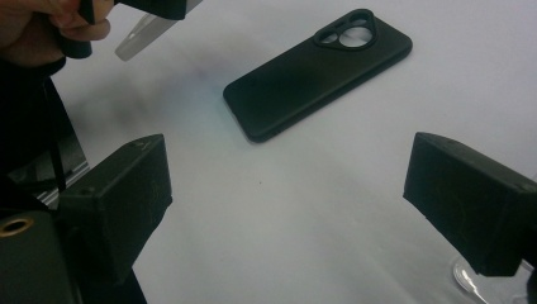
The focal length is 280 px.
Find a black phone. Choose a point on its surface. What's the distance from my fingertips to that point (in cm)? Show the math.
Where the fingertips would meet: at (289, 167), depth ≈ 11.2 cm
Black phone: at (317, 76), depth ≈ 23.8 cm
Forward = object depth − fingertip depth = 23.8 − 11.2 = 12.6 cm
Right of the fingertips ≈ 3.4 cm
Down from the fingertips ≈ -7.1 cm
Straight-line distance = √(forward² + right² + down²) = √(12.6² + 3.4² + (-7.1)²) = 14.9 cm
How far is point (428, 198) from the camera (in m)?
0.085
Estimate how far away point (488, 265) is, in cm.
6.6
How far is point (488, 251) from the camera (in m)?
0.065
